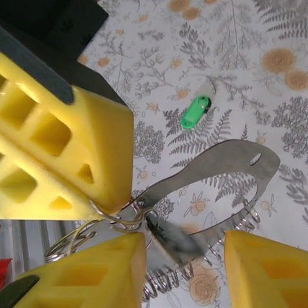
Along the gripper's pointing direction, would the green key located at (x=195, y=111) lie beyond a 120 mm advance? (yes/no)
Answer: yes
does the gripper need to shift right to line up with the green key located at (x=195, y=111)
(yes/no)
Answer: yes
